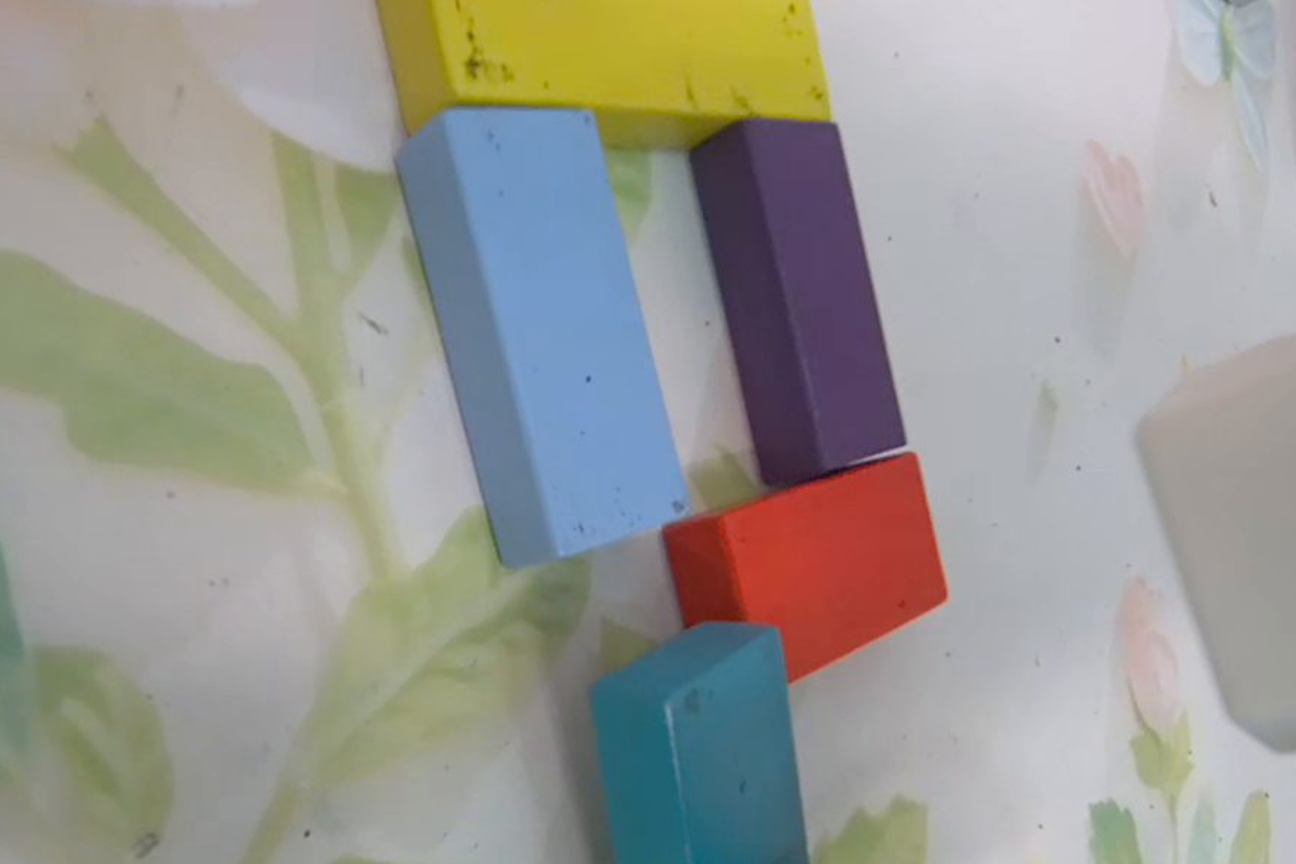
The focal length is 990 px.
**Quick one: is the light blue block at [503, 171] under 0.02m wide? Yes or no?**
no

**Quick one: is the red block at [819, 558] under 0.02m wide? Yes or no?**
no

**Looking at this photo, what's the depth of the yellow block at [532, 5] in m? A rough figure will do.**
The camera is 0.15m from the yellow block at [532, 5].

**Q: distance between the light blue block at [503, 171] and the purple block at [768, 171] in m? A rough figure will do.**
Around 0.06m.

**Quick one: the red block at [819, 558] or the light blue block at [503, 171], which is farther out from the camera?**
The red block lies farther out.

